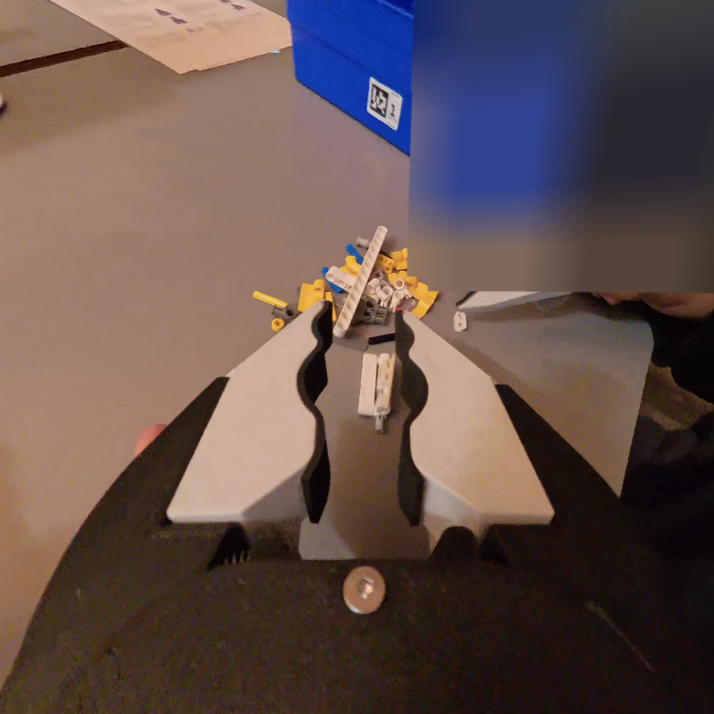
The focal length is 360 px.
Tell me the distance from the viewpoint to the surface at (17,518).
A) 0.105 metres
B) 0.161 metres
B)
Is the surface at (333,237) farther from the camera than the surface at (0,586), or is it the other way around?
A) the surface at (333,237)
B) the surface at (0,586)
A)
Next: the surface at (703,508) or the surface at (202,405), which is closer to the camera?
A) the surface at (202,405)
B) the surface at (703,508)
A)
What's the camera depth reading for the surface at (143,365)?
A) 0.094 metres
B) 0.138 metres
C) 0.202 metres
D) 0.064 metres
C)
Please report the distance between the lens and the surface at (129,380).
A) 0.132 metres
B) 0.197 metres
B)
